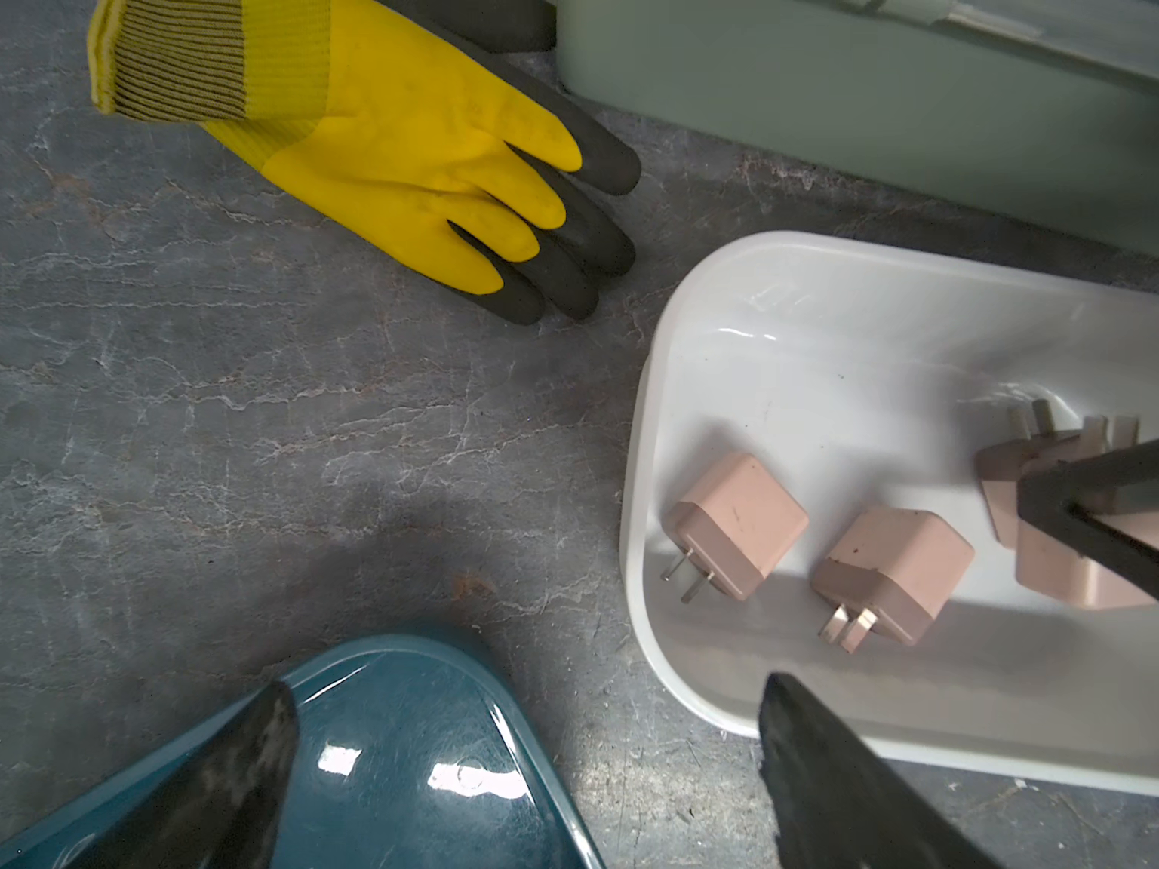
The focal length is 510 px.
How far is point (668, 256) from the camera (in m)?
0.244
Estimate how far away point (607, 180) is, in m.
0.225
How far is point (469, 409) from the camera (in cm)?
23.6
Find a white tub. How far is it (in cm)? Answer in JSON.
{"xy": [889, 270], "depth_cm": 17.9}
